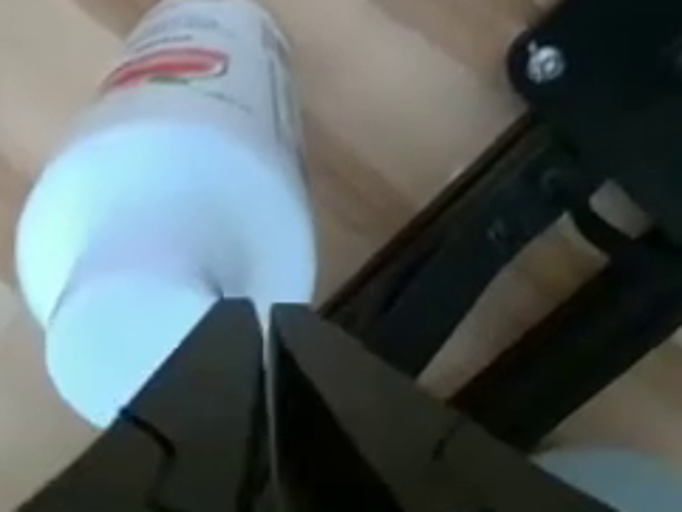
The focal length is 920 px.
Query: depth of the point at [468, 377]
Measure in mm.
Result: 320 mm
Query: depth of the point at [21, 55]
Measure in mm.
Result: 264 mm
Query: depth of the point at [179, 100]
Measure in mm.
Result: 171 mm
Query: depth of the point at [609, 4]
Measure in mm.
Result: 250 mm
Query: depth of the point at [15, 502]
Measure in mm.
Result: 338 mm
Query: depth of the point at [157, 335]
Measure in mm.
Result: 144 mm
